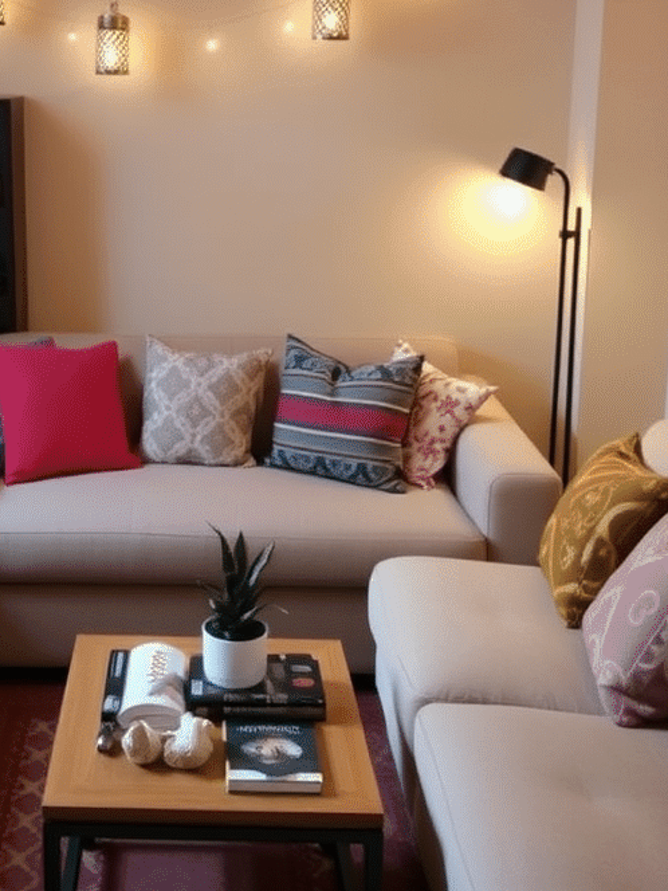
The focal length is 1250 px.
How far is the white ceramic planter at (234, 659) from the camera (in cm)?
250.4
